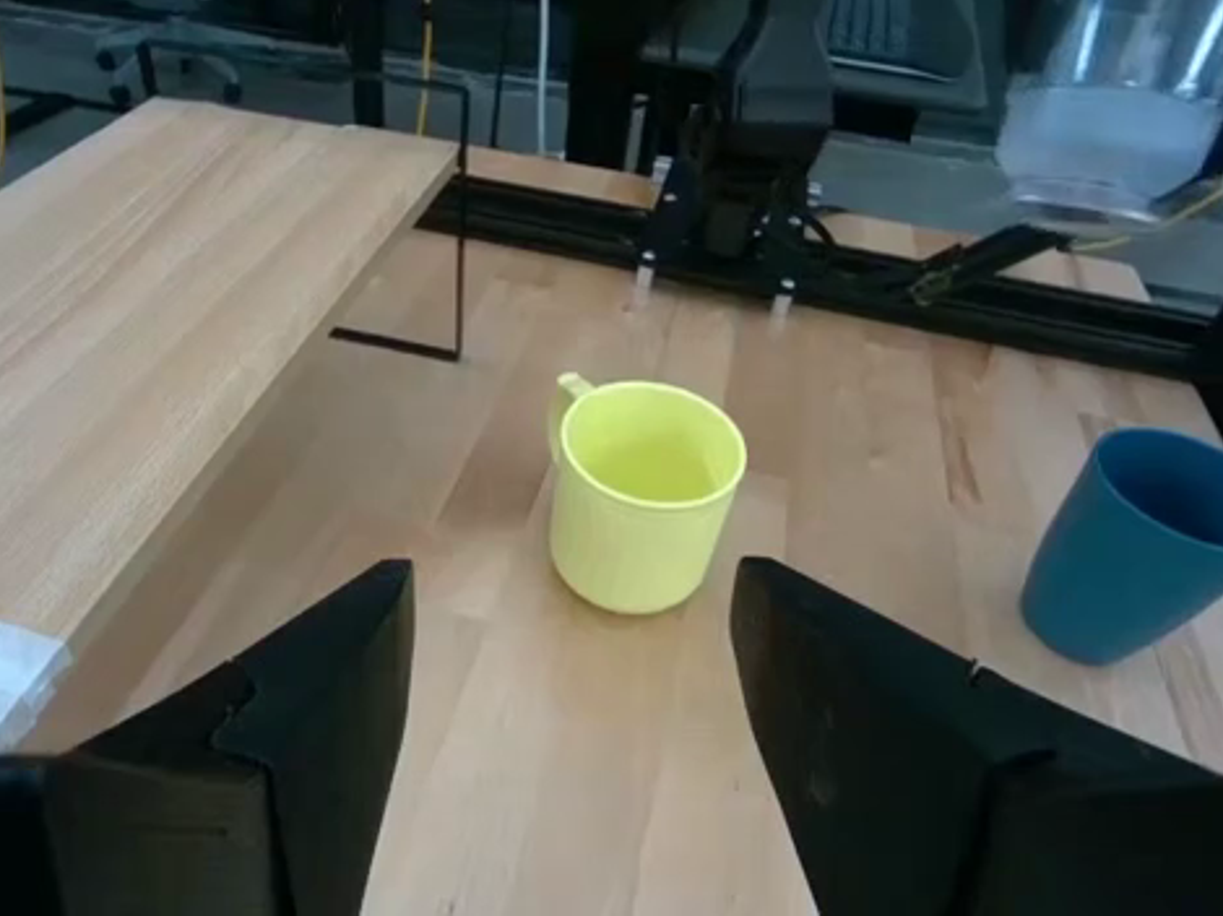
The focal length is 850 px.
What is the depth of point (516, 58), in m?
1.06
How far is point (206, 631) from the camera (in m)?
0.41
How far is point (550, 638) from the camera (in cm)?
41.8
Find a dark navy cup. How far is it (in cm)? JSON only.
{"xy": [1138, 534], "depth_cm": 36.4}
